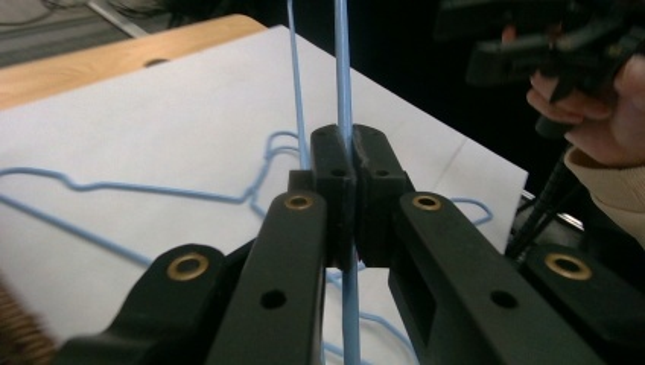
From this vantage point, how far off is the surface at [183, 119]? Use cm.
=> 39.0 centimeters
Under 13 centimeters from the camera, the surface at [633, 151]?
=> nope
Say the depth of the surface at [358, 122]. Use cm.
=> 48.3 centimeters
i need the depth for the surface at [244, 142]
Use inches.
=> 15.5 inches
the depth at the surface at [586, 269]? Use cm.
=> 6.2 centimeters
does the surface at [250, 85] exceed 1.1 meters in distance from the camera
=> nope
